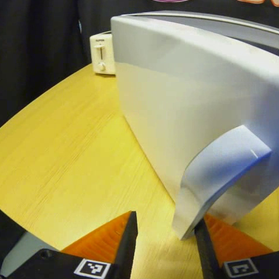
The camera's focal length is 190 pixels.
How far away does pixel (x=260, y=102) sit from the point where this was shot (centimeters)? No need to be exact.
roughly 7 cm
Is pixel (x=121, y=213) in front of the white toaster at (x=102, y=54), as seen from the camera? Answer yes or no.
yes
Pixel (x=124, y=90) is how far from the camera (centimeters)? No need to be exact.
roughly 31 cm
